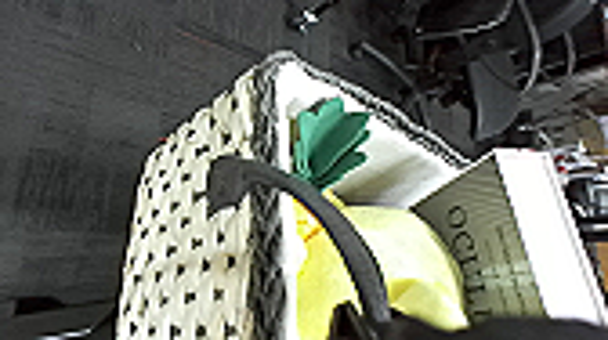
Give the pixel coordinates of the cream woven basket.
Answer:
[186,273]

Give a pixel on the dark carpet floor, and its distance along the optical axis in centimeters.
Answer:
(81, 110), 74.1 centimeters

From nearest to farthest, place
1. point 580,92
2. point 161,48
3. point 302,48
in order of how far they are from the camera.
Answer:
1. point 161,48
2. point 302,48
3. point 580,92

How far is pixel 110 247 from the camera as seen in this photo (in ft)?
2.432

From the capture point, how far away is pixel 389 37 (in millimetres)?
1654

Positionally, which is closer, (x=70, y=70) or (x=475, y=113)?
(x=70, y=70)

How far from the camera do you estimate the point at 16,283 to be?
2.067 ft

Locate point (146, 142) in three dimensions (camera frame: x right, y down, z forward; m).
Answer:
(-0.389, -0.092, 0.823)

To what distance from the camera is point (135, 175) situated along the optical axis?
2.615ft

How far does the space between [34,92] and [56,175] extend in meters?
0.183

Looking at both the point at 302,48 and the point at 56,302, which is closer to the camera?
the point at 56,302

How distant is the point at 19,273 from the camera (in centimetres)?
63.5

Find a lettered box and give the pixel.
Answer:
(512, 240)

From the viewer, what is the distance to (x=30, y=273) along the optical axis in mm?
646

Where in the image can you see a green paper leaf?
[331,142]

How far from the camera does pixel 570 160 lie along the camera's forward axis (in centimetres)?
203.8

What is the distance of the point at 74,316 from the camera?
0.517 meters

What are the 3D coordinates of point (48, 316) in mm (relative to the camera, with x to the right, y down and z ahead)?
(-401, 220, 515)

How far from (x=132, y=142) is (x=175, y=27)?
0.367 meters

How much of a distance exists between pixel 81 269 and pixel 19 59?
1.525 feet

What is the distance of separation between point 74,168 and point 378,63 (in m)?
1.325
